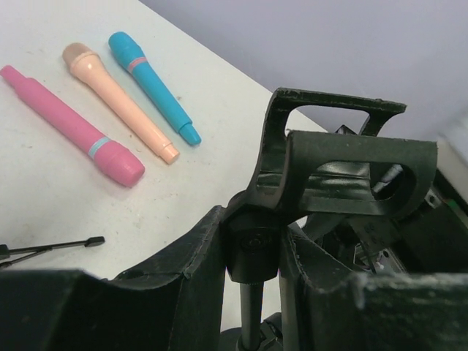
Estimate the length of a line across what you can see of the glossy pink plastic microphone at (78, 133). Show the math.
Real span ≈ 23.8 cm
Endpoints: (0, 74), (139, 179)
Apparent span = √((139 − 0)² + (179 − 74)²) = 174 px
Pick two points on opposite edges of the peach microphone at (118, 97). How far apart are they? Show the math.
Real span ≈ 23.1 cm
Endpoints: (66, 47), (178, 154)
Apparent span = √((178 − 66)² + (154 − 47)²) = 155 px
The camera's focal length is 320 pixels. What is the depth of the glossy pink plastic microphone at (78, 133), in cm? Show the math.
Depth = focal length × real span ÷ apparent span = 320 × 23.8 ÷ 174 = 43.8 cm
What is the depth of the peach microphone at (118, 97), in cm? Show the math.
Depth = focal length × real span ÷ apparent span = 320 × 23.1 ÷ 155 = 47.7 cm
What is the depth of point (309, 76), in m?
0.732
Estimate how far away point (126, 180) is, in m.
0.433
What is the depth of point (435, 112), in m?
0.711
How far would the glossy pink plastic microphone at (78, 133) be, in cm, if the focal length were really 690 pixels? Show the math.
Depth = focal length × real span ÷ apparent span = 690 × 23.8 ÷ 174 = 94.4 cm
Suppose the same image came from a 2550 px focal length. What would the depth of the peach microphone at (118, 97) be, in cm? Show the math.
Depth = focal length × real span ÷ apparent span = 2550 × 23.1 ÷ 155 = 380.0 cm
